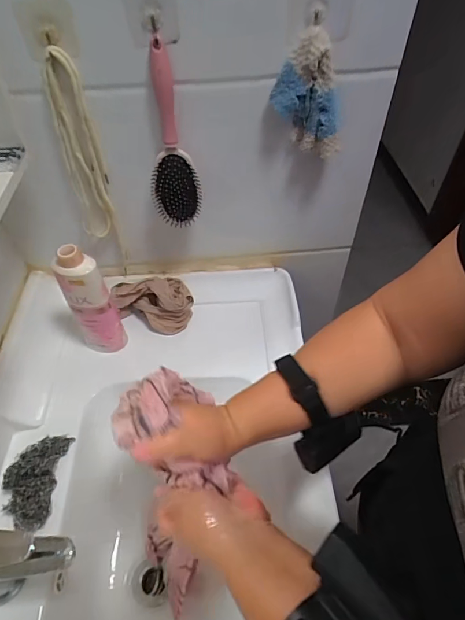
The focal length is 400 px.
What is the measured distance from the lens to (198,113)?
537 millimetres

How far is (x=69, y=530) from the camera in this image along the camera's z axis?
0.580m

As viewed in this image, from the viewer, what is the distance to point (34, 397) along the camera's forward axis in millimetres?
585

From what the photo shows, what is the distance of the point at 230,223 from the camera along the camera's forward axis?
71.7 cm

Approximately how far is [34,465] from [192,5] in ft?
1.887

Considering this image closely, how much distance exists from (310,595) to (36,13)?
586mm

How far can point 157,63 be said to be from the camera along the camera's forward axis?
18.46 inches

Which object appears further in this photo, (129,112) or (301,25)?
(129,112)

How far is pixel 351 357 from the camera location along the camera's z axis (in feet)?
1.294

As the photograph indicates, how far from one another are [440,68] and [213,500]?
59.5 centimetres

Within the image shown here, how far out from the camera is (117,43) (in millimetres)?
598

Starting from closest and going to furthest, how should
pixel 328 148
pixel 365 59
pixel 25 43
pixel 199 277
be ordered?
pixel 25 43, pixel 365 59, pixel 328 148, pixel 199 277

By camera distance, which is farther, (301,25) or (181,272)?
(181,272)

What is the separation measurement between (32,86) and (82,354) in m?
0.382

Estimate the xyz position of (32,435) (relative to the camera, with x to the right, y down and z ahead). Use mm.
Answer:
(-289, 181, 576)

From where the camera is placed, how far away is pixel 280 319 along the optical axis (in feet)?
2.311

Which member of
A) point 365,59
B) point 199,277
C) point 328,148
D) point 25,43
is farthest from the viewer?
point 199,277

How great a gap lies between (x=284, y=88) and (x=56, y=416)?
1.821 ft

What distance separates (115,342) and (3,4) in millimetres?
436

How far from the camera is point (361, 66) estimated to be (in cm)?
50.1

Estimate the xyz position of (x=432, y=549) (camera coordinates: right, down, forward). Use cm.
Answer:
(18.3, 21.9, 36.8)

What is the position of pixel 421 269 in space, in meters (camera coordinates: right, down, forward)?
(0.166, -0.035, 0.353)

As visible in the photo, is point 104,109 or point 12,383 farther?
point 12,383
